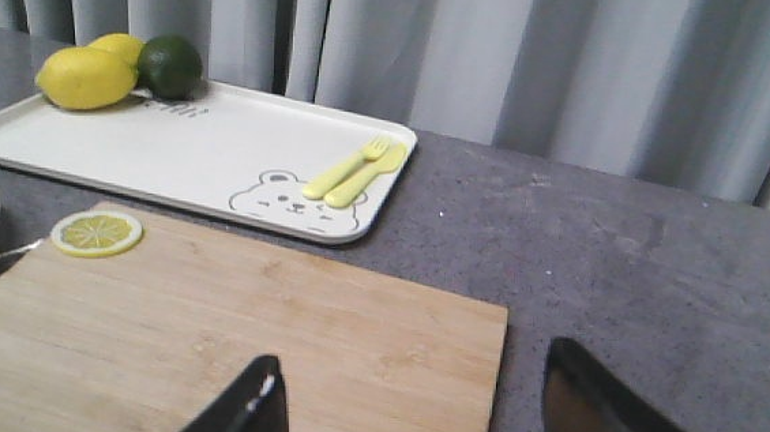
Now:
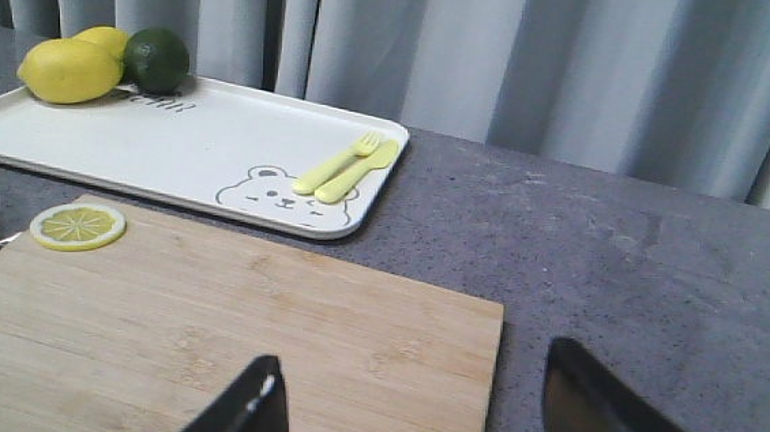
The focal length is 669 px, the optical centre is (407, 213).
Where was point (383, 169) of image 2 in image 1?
[392, 173]
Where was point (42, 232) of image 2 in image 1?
[63, 239]
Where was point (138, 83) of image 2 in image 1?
[152, 89]
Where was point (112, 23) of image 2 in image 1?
[126, 31]
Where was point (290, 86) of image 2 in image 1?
[300, 90]
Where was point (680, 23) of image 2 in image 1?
[684, 28]
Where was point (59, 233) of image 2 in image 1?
[79, 240]
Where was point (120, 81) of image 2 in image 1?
[135, 86]
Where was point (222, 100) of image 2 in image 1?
[234, 104]
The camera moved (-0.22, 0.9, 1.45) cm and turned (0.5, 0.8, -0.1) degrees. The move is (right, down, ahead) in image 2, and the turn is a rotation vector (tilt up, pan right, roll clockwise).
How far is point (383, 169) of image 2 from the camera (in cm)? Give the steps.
In image 1: (392, 173)
Lens distortion: small
Corrected for the turn = (392, 173) rotated by (-0.5, -0.8, 0.1) degrees = (383, 179)
Shift in y = 179 − 169 = 10 px
Pixels from centre = 179 − 213 = -34 px
Depth = (focal length × move down − pixels from centre × move ahead) ÷ shift = (669 × 0.9 − (-34) × 1.45) ÷ 10 = (602.1 − (-49.3)) ÷ 10 = 651.4 ÷ 10 = 65.1 cm
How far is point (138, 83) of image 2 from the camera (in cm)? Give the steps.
In image 1: (152, 89)
Lens distortion: small
Corrected for the turn = (152, 89) rotated by (-0.5, -0.8, 0.1) degrees = (142, 94)
Shift in y = 94 − 83 = 11 px
Pixels from centre = 94 − 213 = -119 px
Depth = (focal length × move down − pixels from centre × move ahead) ÷ shift = (669 × 0.9 − (-119) × 1.45) ÷ 11 = (602.1 − (-172.55)) ÷ 11 = 774.65 ÷ 11 = 70.4 cm
